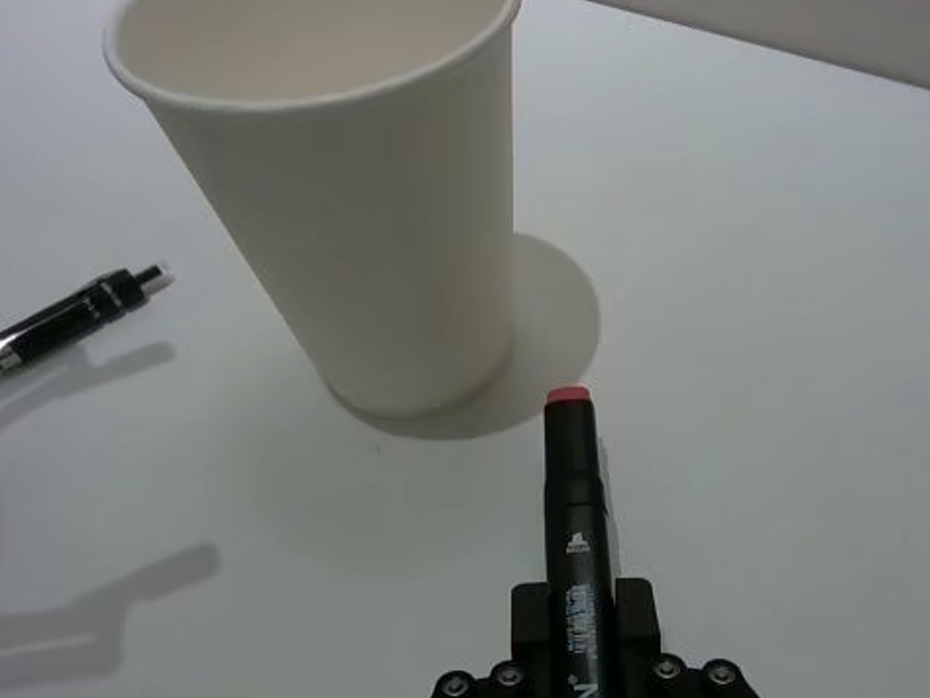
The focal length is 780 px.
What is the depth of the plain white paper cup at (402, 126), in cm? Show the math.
Actual size ≈ 8.2 cm
Edges: (235, 242), (512, 51)
Size in pixels = √((512 − 235)² + (242 − 51)²) = 336 px
Distance from the camera = focal length × actual size / size in pixels = 780 × 8.2 / 336 = 19.0 cm
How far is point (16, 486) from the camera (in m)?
0.243
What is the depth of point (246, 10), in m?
0.198
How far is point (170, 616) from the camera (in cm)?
21.7
